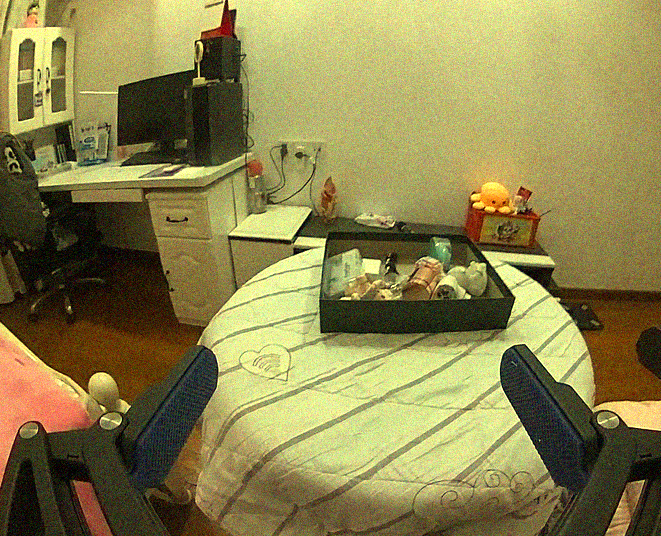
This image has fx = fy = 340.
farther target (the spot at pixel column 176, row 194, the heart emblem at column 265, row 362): The spot at pixel column 176, row 194.
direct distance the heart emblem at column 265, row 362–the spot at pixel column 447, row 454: 0.24 m.
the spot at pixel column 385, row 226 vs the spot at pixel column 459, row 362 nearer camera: The spot at pixel column 459, row 362.
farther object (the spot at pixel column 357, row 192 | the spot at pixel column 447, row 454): The spot at pixel column 357, row 192.
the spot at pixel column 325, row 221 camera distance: 1.67 m.
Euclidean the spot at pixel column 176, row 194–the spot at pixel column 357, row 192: 0.87 m.
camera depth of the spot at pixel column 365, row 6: 1.23 m.
